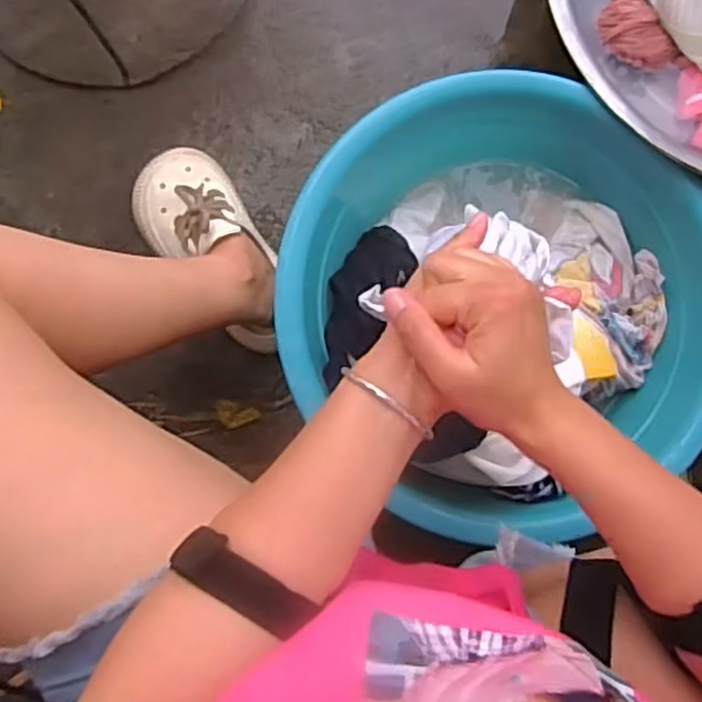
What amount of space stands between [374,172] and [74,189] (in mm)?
356

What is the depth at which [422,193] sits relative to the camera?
82.7 centimetres

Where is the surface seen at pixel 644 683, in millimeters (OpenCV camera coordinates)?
(172, 187, 450)

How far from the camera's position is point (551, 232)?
82.0cm

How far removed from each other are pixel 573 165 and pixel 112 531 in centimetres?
56.9

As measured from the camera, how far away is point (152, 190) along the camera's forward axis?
824 millimetres

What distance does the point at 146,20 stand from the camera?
34.23 inches

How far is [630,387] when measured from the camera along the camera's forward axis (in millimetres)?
776

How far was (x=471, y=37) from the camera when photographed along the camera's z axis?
860mm

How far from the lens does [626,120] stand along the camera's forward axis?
26.97 inches

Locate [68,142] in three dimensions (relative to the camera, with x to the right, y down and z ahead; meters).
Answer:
(-0.322, -0.249, 0.870)

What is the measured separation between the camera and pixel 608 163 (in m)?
0.738

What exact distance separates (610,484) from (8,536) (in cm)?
32.7

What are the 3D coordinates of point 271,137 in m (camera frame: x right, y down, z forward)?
(-0.093, -0.263, 0.875)

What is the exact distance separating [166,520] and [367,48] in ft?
2.039

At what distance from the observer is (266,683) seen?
1.195ft

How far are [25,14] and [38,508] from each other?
673 mm

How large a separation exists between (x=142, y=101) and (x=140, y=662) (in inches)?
26.26
